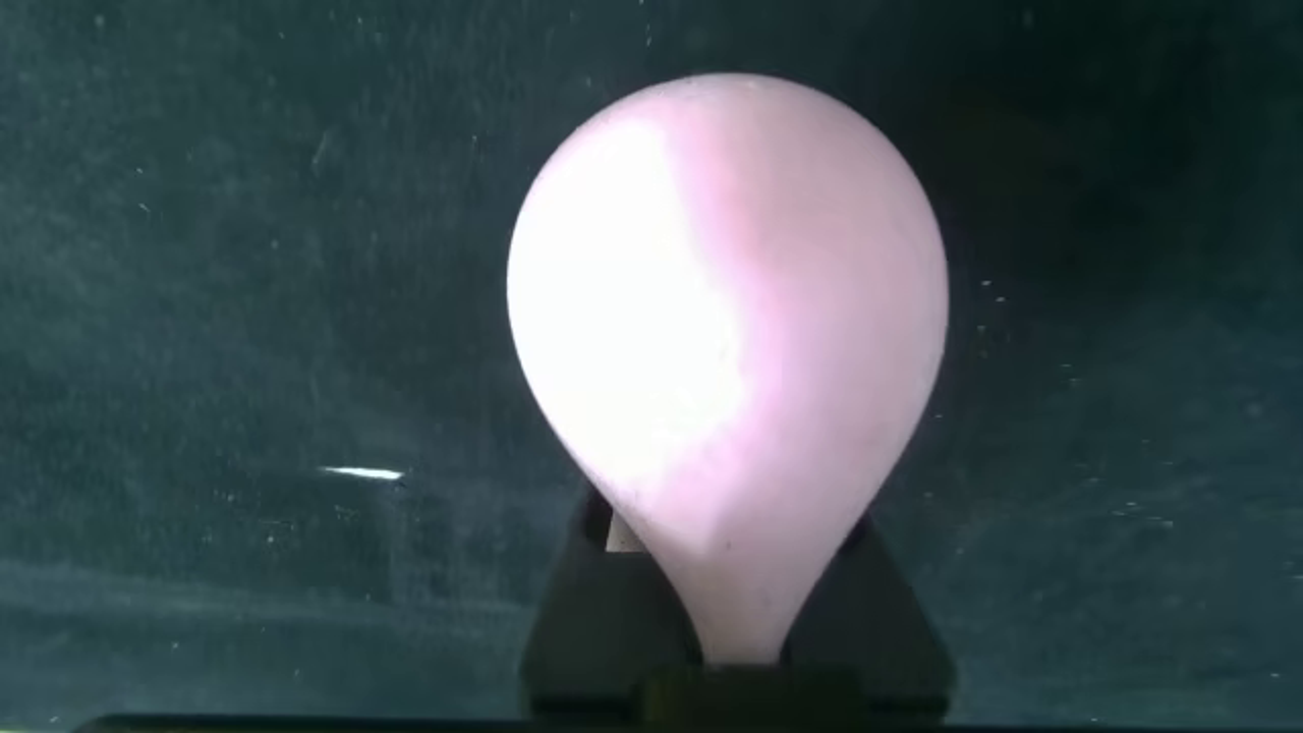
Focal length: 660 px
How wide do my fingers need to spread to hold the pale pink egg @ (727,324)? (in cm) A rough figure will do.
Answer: Looks like 6 centimeters.
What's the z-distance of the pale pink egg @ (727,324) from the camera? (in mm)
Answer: It's roughly 73 millimeters from the lens.
